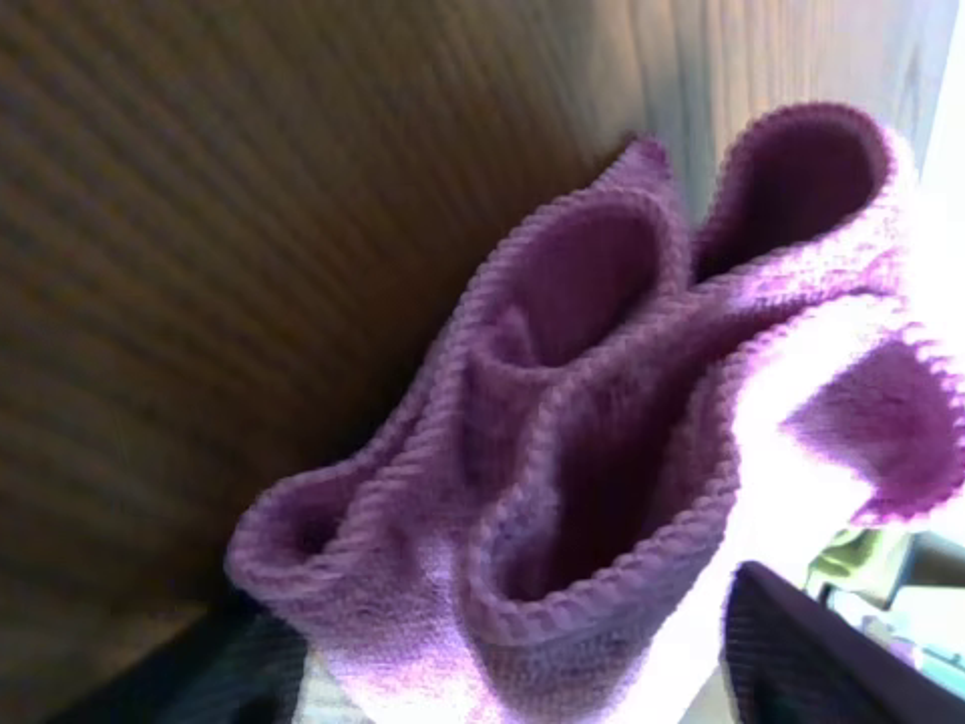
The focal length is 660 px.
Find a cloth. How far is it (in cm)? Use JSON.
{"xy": [682, 375], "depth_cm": 9.0}
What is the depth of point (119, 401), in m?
0.068
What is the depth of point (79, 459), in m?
0.066
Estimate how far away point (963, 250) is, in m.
0.596
